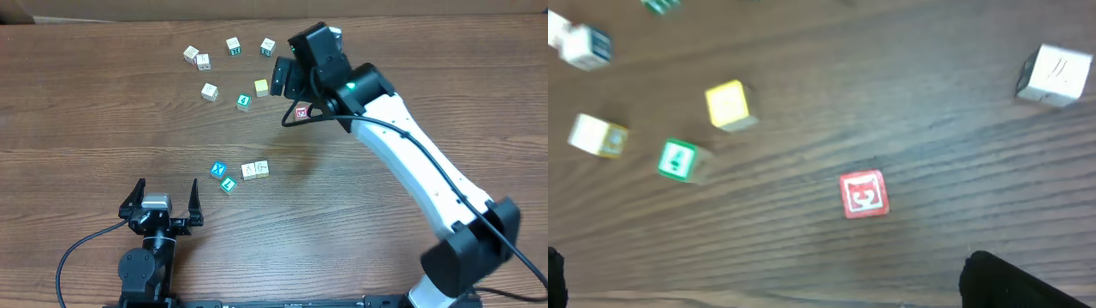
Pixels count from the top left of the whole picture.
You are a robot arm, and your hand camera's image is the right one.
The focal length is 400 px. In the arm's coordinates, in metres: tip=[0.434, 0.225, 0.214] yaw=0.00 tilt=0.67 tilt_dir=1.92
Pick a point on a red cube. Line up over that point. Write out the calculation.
Red cube: at (864, 194)
Where the gripper would land: (848, 225)
Gap right in the picture ≈ 0.015 m
Gap up in the picture ≈ 0.023 m
Picture right, in the arm's axes = (cos(yaw), sin(yaw)) = (cos(0.00), sin(0.00)) = (1.000, 0.000)
Picture up, in the arm's axes = (-sin(yaw), cos(yaw)) = (0.000, 1.000)
Move = gap right × picture right + gap up × picture up = 0.015 × (1.000, 0.000) + 0.023 × (0.000, 1.000) = (0.015, 0.023) m
Target = tip + move = (0.434, 0.225) + (0.015, 0.023) = (0.449, 0.248) m
Distance to move = √(0.015² + 0.023²) = 0.027 m
Lined up already (within 0.02 m)? 0.027 ≥ 0.02, so no
